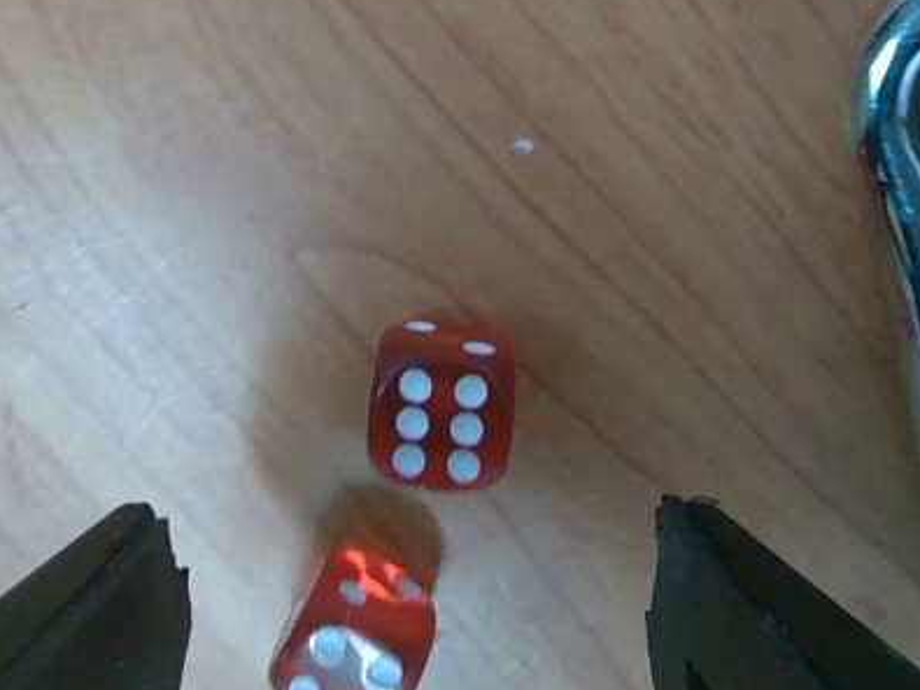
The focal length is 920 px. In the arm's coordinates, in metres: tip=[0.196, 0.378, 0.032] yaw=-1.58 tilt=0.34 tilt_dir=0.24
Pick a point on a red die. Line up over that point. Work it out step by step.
Red die: pixel (446, 378)
Where the gripper would land: (429, 473)
Error right in the image: about 0.003 m
Error up in the image: about 0.017 m
Image right, in the arm's axes = (cos(yaw), sin(yaw)) = (cos(-1.58), sin(-1.58)) = (-0.009, -1.000)
Image up, in the arm's axes = (-sin(yaw), cos(yaw)) = (1.000, -0.009)
Move = error right * image right + error up * image up = 0.003 * (-0.009, -1.000) + 0.017 * (1.000, -0.009) = (0.017, -0.003) m
Goal = tip + move = (0.196, 0.378) + (0.017, -0.003) = (0.213, 0.375) m
Length of the move = sqrt(0.017^2 + (-0.003)^2) = 0.017 m
Lined up already (within 0.02 m)? 0.017 < 0.02, so yes
